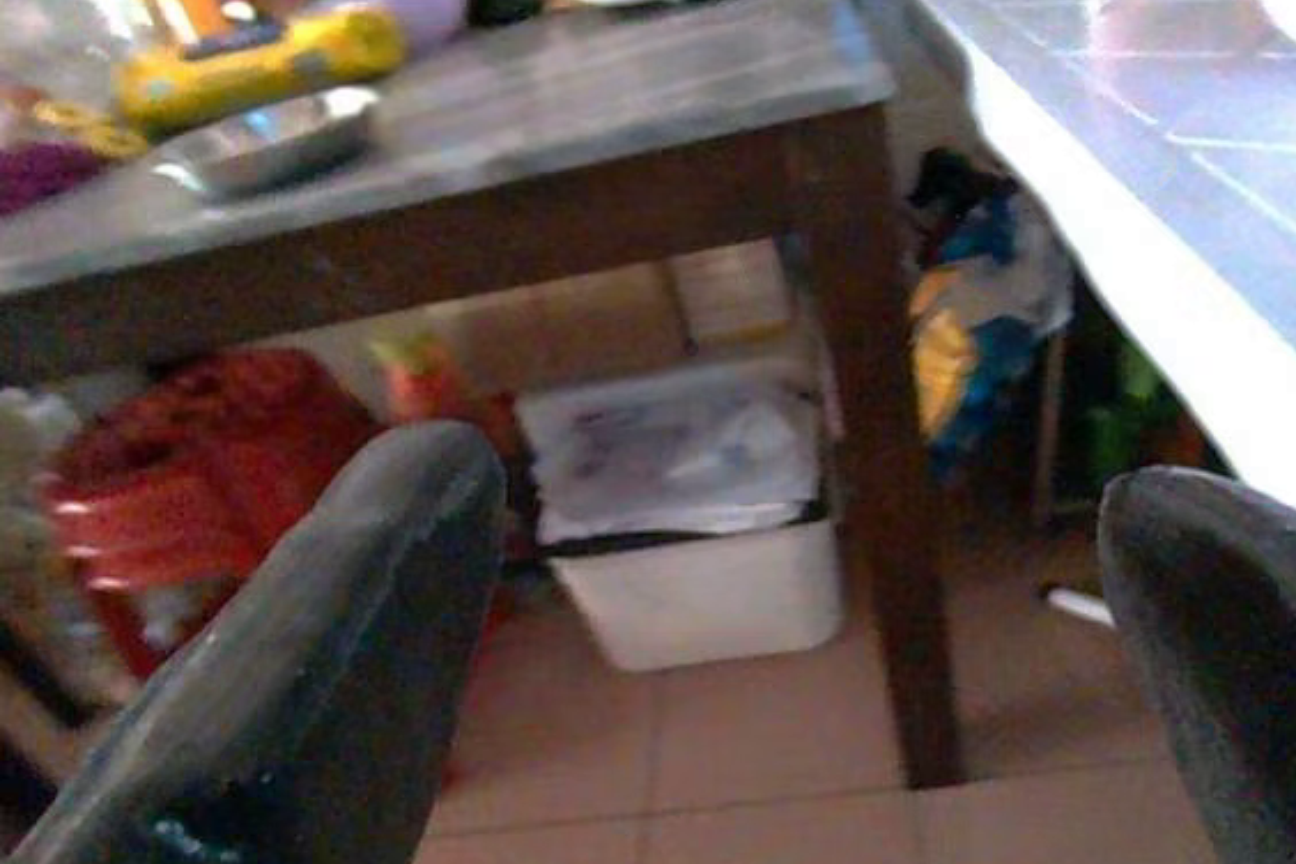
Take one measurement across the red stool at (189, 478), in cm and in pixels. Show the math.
Actual size ≈ 30.1 cm
Edges: (83, 585), (309, 360)
Size in pixels = √((309 − 83)² + (585 − 360)²) = 319 px
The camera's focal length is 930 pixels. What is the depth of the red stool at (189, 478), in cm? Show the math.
Distance from the camera = focal length × actual size / size in pixels = 930 × 30.1 / 319 = 87.8 cm
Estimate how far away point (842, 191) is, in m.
0.553
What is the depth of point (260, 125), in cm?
65.7
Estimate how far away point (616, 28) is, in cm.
81.2
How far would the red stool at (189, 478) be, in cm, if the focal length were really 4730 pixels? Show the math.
Distance from the camera = focal length × actual size / size in pixels = 4730 × 30.1 / 319 = 446.3 cm
